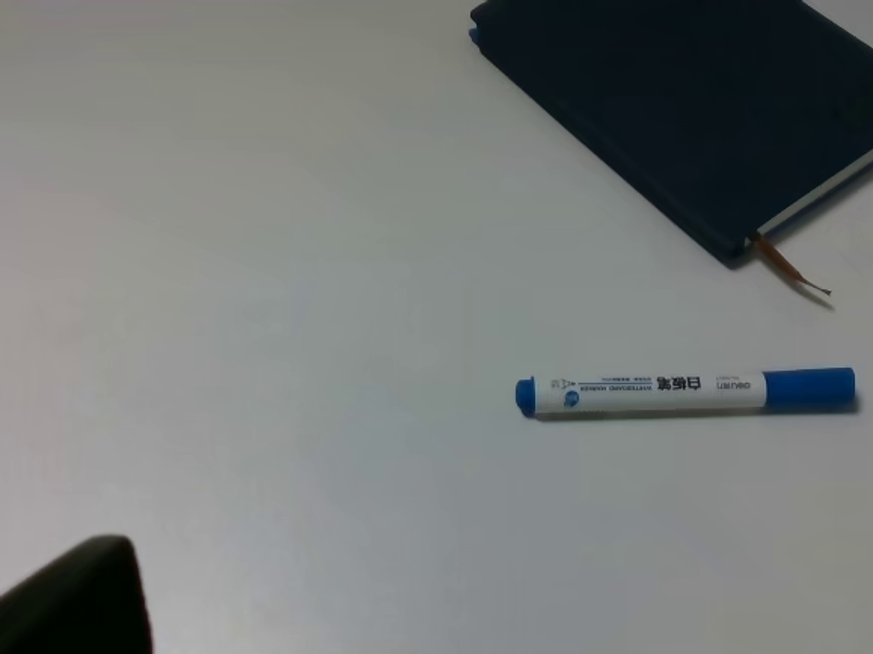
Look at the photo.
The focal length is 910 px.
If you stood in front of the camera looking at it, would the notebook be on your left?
yes
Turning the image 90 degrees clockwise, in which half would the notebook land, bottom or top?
bottom
